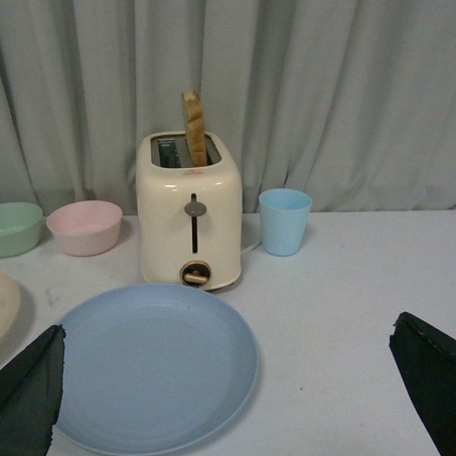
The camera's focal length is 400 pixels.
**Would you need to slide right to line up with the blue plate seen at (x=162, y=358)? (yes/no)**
No

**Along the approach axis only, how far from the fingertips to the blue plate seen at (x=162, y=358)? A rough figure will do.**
23 centimetres

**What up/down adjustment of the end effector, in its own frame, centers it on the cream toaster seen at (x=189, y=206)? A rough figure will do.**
Down: 12 centimetres

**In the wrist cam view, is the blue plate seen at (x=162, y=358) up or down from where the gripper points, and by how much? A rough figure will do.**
Down: 26 centimetres

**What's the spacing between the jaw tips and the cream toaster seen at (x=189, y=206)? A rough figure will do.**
35 centimetres

